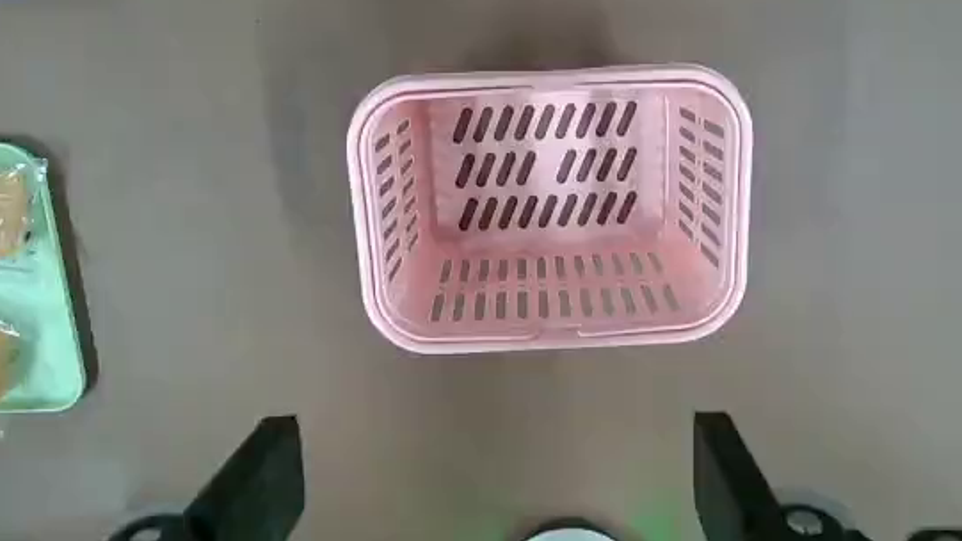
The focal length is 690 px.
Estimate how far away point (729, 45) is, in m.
0.596
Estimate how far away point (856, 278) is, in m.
0.653
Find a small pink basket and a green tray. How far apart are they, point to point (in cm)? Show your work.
Small pink basket: at (557, 209), depth ≈ 63.2 cm
Green tray: at (24, 290), depth ≈ 63.9 cm
Difference in the image plane ≈ 50.5 cm
Depth difference = 63.9 - 63.2 = 0.7 cm
Distance = sqrt(difference in the image plane^2 + depth difference^2) = sqrt(50.5^2 + 0.7^2) = 50.5 cm
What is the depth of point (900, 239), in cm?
64.4
